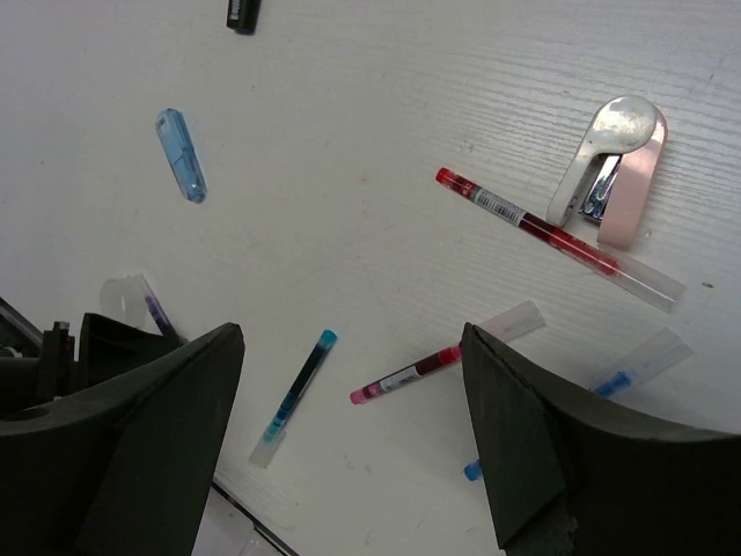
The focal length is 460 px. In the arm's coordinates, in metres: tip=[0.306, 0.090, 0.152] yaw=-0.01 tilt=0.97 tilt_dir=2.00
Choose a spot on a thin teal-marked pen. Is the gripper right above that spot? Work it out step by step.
Thin teal-marked pen: at (269, 443)
Where the gripper would land: (483, 304)
Offset right in the picture ≈ -0.177 m
Offset up in the picture ≈ -0.123 m
Picture right, in the arm's axes = (cos(yaw), sin(yaw)) = (cos(-0.01), sin(-0.01)) = (1.000, -0.010)
Picture up, in the arm's axes = (-sin(yaw), cos(yaw)) = (0.010, 1.000)
Move = offset right × picture right + offset up × picture up = -0.177 × (1.000, -0.010) + (-0.123) × (0.010, 1.000) = (-0.178, -0.121) m
Target = tip + move = (0.306, 0.090) + (-0.178, -0.121) = (0.128, -0.031) m
Length of the move = √((-0.178)² + (-0.121)²) = 0.215 m
Lined up (within 0.02 m)? 0.215 ≥ 0.02, so no
